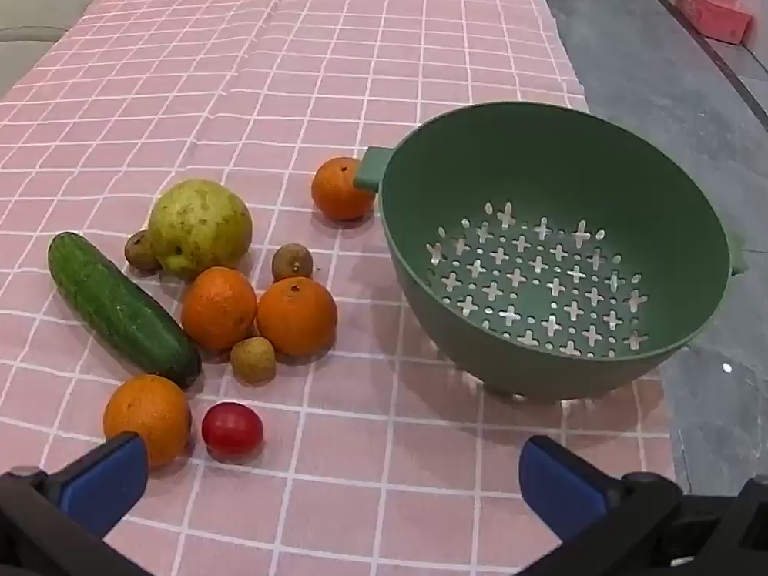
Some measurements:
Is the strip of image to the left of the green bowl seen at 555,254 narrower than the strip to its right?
No.
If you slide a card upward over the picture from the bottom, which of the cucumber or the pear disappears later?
The pear.
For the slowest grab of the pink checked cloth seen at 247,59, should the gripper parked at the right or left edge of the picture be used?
Right.
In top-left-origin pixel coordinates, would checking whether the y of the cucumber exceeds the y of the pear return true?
Yes.
